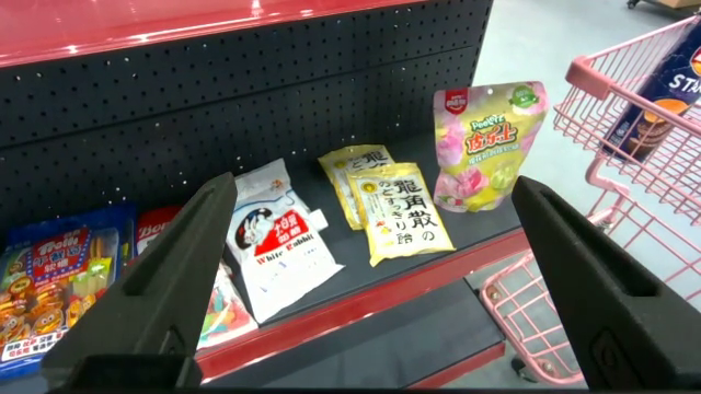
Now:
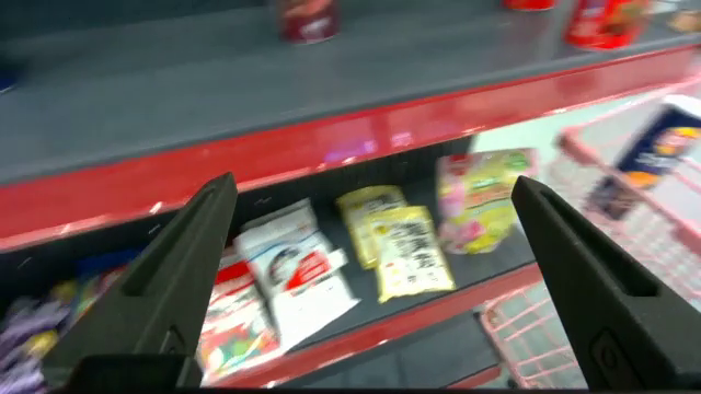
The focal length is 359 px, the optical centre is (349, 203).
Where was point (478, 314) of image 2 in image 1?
[477, 290]
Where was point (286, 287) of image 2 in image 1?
[257, 251]
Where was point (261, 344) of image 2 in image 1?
[227, 318]
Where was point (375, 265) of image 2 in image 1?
[363, 225]
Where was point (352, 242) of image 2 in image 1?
[336, 201]
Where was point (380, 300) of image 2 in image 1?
[371, 262]
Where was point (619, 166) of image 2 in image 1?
[646, 95]
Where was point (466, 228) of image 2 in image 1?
[465, 179]
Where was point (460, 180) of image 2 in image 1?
[458, 119]
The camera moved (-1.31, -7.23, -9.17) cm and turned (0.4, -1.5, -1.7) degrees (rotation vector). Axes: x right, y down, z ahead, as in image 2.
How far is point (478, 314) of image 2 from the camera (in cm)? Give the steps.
Match in image 1: (477, 290)
Lens distortion: small
With the camera's turn undone = (477, 290) rotated by (-0.4, 1.5, 1.7) degrees = (485, 297)
Parallax in y = 297 − 314 = -17 px
Pixels from centre = 297 − 203 = 94 px
Depth = (focal length × move down − pixels from centre × move ahead) ÷ parallax = (359 × (-7.23) − 94 × (-9.17)) ÷ (-17) = (-2595.57 − (-861.98)) ÷ (-17) = -1733.59 ÷ (-17) = 102.0 cm
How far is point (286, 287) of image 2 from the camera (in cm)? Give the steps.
Match in image 1: (257, 251)
Lens distortion: small
With the camera's turn undone = (257, 251) rotated by (-0.4, 1.5, 1.7) degrees = (265, 251)
Parallax in y = 251 − 287 = -36 px
Pixels from centre = 251 − 203 = 48 px
Depth = (focal length × move down − pixels from centre × move ahead) ÷ parallax = (359 × (-7.23) − 48 × (-9.17)) ÷ (-36) = (-2595.57 − (-440.16)) ÷ (-36) = -2155.41 ÷ (-36) = 59.9 cm
